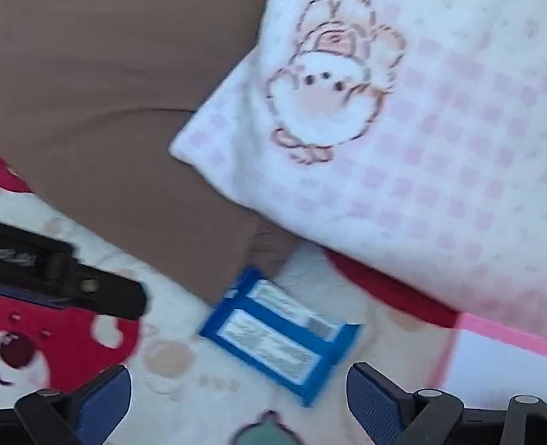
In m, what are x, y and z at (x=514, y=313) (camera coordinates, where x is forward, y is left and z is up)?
(0.353, -0.220, -0.075)

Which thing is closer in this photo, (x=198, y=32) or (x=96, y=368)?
(x=96, y=368)

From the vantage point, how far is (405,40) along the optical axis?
324 mm

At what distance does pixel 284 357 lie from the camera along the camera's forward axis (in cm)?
35.3

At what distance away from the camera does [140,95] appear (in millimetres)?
447

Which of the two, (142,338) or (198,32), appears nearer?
(142,338)

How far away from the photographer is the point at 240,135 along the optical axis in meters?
0.393

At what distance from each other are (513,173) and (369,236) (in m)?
0.138

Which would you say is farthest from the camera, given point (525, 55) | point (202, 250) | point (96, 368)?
point (202, 250)

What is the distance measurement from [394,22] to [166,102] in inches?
9.33

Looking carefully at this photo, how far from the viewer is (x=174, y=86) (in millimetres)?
435

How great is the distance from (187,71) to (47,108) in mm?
210

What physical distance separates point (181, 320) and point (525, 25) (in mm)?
412

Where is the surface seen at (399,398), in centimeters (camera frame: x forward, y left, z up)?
(9.8, -3.1, -4.2)

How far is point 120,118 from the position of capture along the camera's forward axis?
45.4 centimetres

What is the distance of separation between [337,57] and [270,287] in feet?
0.684

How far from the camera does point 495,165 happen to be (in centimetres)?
33.7

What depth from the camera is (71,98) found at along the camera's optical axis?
0.483 meters

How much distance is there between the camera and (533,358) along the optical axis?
0.264m

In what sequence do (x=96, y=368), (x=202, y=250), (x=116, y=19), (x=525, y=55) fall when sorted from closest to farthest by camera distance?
(x=525, y=55)
(x=96, y=368)
(x=202, y=250)
(x=116, y=19)

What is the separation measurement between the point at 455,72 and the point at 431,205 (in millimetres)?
111

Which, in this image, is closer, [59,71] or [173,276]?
[173,276]

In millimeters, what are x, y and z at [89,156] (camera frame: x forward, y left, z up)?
(470, 207, 79)
